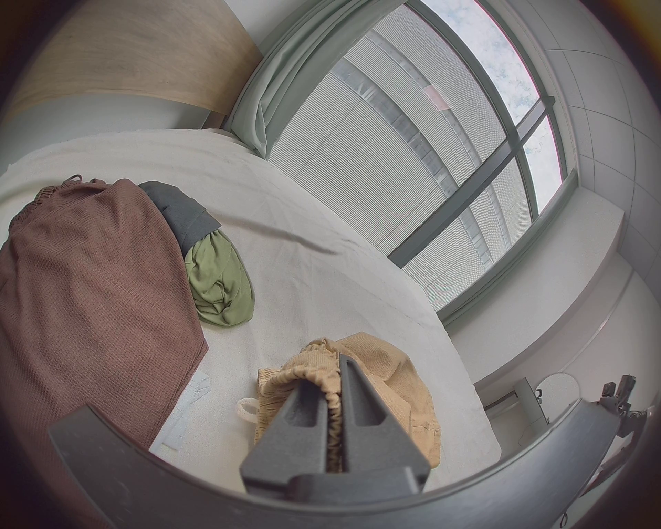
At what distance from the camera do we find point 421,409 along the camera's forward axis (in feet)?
0.78

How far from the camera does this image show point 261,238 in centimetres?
38.7

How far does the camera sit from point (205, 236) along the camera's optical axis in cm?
23.0

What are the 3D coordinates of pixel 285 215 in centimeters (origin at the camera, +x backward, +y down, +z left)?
(-55.8, -16.1, 14.3)

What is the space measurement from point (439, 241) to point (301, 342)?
5.023ft

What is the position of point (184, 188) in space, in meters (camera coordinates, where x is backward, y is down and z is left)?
(-0.291, -0.161, 0.306)

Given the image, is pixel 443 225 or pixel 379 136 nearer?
pixel 379 136

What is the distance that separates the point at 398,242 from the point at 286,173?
1.06 metres

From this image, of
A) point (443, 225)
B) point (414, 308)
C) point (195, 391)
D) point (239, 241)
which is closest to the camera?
point (195, 391)

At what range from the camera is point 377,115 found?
89.8cm

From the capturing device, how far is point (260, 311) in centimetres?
26.3

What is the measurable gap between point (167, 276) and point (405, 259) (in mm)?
1510

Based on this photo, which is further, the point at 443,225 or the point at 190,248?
the point at 443,225

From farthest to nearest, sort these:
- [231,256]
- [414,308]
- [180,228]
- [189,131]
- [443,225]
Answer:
[443,225], [414,308], [189,131], [231,256], [180,228]

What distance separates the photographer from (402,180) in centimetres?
117.1

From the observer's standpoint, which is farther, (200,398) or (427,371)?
(427,371)

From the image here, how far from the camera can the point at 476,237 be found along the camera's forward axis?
139.3 centimetres

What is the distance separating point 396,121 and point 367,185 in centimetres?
48.0

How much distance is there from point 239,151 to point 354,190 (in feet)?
2.50

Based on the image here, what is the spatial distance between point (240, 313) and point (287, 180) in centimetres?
88.2

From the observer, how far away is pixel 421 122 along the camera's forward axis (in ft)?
3.05

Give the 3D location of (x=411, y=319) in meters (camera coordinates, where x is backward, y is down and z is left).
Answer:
(-0.729, 0.242, -0.360)

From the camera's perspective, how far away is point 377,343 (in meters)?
0.18
